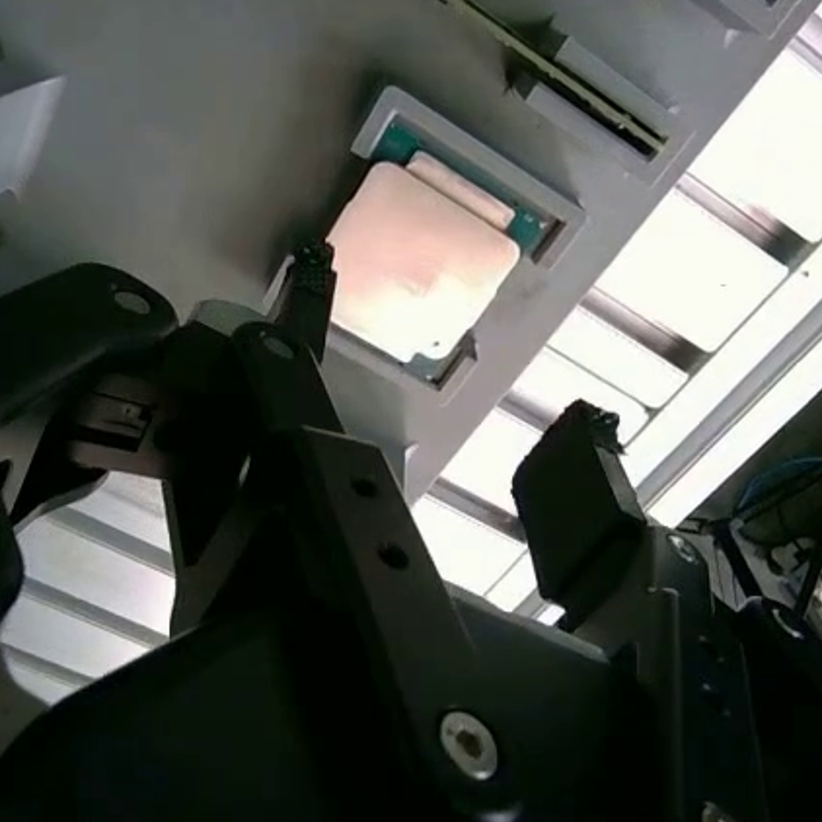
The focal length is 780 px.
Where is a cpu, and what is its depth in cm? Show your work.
Position in the image: (417, 258)
Endpoints: (334, 224), (478, 316)
Size in pixels = √((478 − 334)² + (316 − 224)²) = 171 px
Actual size ≈ 4.3 cm
Distance from the camera = focal length × actual size ÷ size in pixels = 780 × 4.3 ÷ 171 = 19.6 cm
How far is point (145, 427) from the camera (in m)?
0.102
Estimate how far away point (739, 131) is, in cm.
19.3
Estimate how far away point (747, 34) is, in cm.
17.4
